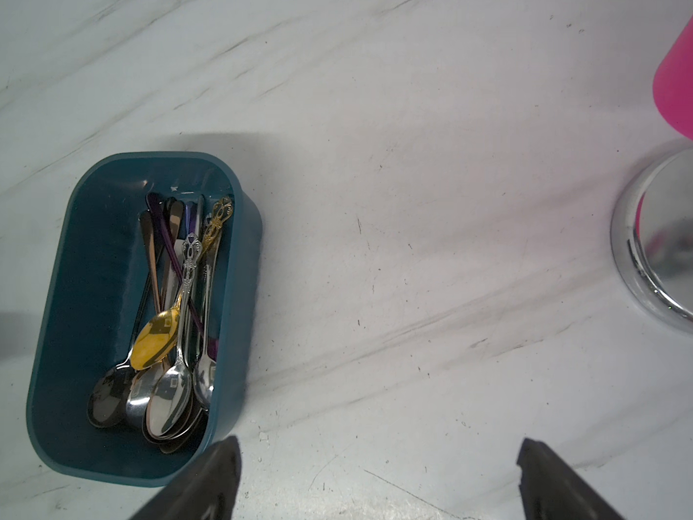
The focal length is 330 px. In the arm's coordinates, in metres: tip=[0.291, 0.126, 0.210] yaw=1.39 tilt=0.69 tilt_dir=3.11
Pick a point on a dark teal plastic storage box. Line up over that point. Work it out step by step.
Dark teal plastic storage box: at (99, 273)
Where the gripper would land: (406, 387)
Gap right in the picture ≈ -0.288 m
Gap up in the picture ≈ 0.094 m
Picture right, in the arm's axes = (cos(yaw), sin(yaw)) = (cos(1.39), sin(1.39)) = (0.180, 0.984)
Picture up, in the arm's axes = (-sin(yaw), cos(yaw)) = (-0.984, 0.180)
Move = gap right · picture right + gap up · picture up = -0.288 · (0.180, 0.984) + 0.094 · (-0.984, 0.180) = (-0.144, -0.266) m
New position = tip + move = (0.291, 0.126) + (-0.144, -0.266) = (0.147, -0.140) m
Length of the move = √((-0.144)² + (-0.266)²) = 0.302 m
Lined up already (within 0.02 m)? 0.302 ≥ 0.02, so no
